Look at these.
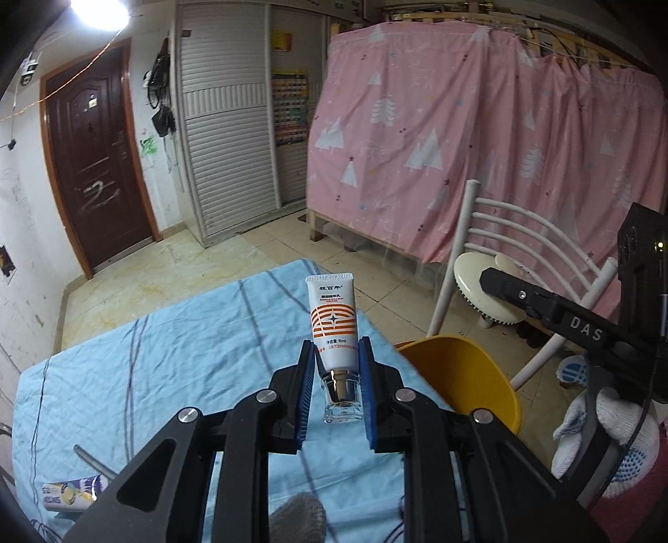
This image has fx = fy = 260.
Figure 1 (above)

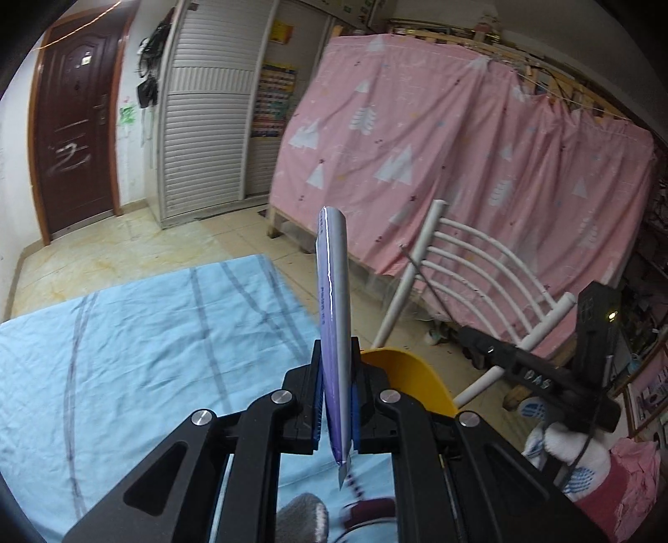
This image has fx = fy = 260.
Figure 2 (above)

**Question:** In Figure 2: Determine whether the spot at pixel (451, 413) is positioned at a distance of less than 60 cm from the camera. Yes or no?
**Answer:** yes

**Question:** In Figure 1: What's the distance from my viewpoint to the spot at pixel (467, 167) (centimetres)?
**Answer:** The camera is 97.9 cm from the spot at pixel (467, 167).

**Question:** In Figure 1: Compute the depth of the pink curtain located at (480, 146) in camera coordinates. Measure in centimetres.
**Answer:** Around 92.4 cm.

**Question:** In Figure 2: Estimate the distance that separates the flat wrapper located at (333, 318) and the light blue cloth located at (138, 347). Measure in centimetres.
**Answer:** 22.3 cm or so.

